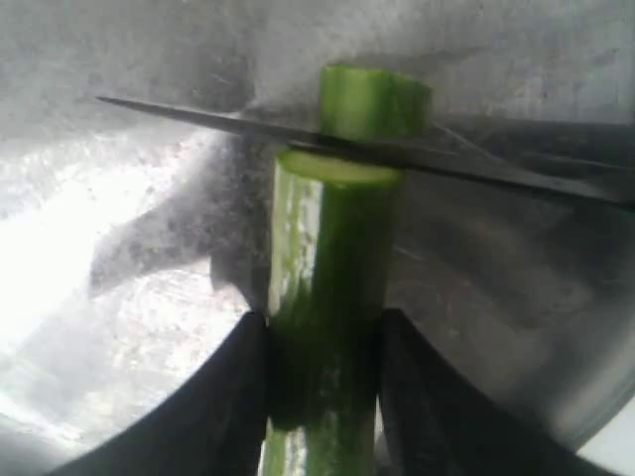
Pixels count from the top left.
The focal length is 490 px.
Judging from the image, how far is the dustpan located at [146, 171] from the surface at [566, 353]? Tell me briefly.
I'd need a view that shows the dustpan, and this one doesn't.
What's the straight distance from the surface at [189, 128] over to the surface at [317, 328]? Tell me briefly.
Close to 0.063 meters.
